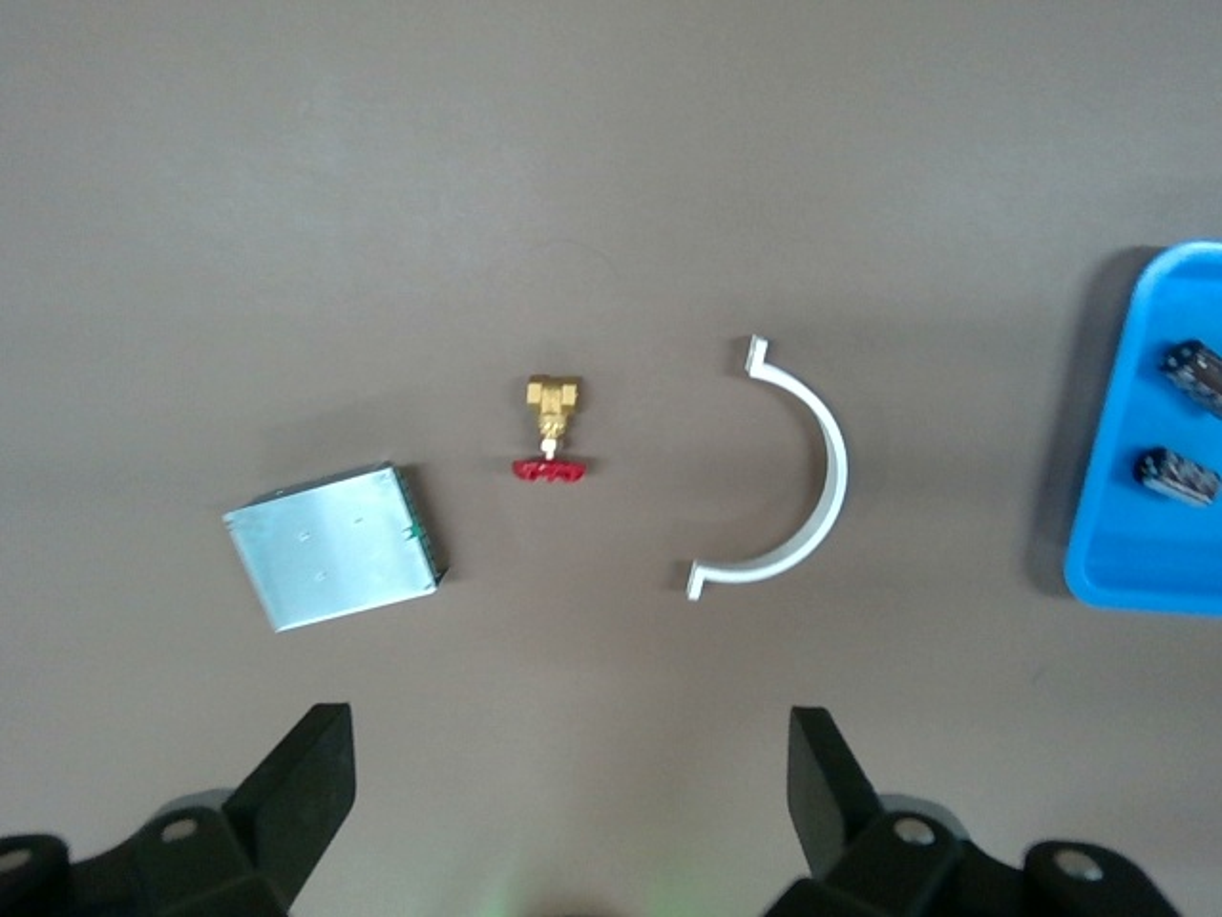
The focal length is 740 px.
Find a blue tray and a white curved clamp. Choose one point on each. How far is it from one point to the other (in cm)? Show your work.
Blue tray: at (1142, 549), depth ≈ 56.4 cm
White curved clamp: at (787, 554), depth ≈ 55.0 cm
Difference in the image plane ≈ 27.8 cm
Depth difference = 56.4 − 55.0 = 1.4 cm
Total distance = √(difference in the image plane² + depth difference²) = √(27.8² + 1.4²) = 27.8 cm
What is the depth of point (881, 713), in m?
0.61
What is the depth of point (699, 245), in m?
0.51
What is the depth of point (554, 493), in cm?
56.1
